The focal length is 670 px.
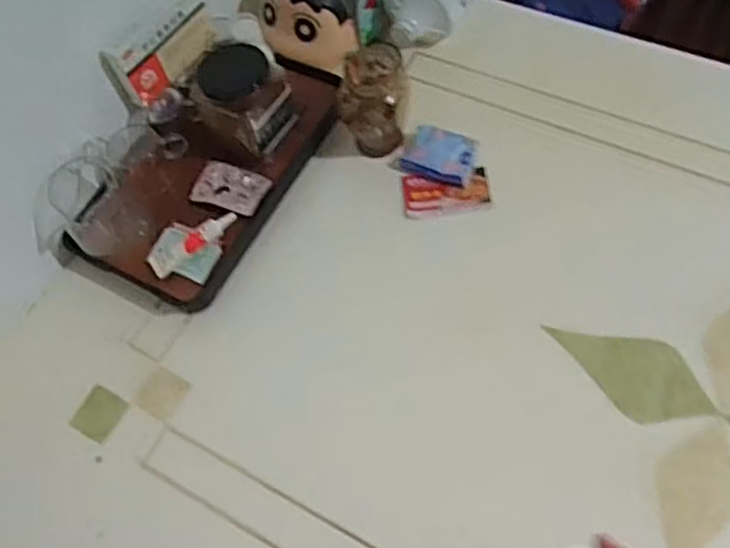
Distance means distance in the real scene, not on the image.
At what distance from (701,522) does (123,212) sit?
606 mm

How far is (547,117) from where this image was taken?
2.690 feet

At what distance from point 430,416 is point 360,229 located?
0.671ft

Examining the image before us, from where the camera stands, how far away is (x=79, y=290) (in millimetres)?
721

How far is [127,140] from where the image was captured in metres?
0.725

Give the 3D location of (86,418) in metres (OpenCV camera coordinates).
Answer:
(-0.266, 0.138, 0.645)

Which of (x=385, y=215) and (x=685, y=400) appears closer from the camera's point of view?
(x=685, y=400)

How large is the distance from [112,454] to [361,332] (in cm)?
26.0

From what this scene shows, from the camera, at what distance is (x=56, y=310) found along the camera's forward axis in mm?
715

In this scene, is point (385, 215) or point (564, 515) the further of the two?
point (385, 215)

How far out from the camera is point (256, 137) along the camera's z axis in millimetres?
696

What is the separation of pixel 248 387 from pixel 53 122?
406 mm

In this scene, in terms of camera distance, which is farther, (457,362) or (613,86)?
(613,86)

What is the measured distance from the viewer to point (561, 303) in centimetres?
65.3

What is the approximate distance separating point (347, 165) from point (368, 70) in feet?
0.342

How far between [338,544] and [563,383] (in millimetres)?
249

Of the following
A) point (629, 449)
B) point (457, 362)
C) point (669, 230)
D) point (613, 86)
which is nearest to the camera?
point (629, 449)

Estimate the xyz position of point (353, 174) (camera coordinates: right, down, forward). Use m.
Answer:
(-0.013, -0.108, 0.738)

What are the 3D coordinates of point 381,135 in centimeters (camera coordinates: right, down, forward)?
(1.7, -14.8, 72.3)

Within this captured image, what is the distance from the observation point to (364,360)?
2.174 ft

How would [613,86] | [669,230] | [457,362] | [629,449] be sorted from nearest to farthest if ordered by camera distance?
1. [629,449]
2. [457,362]
3. [669,230]
4. [613,86]

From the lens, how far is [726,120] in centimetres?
87.7

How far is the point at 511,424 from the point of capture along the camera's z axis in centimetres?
62.9
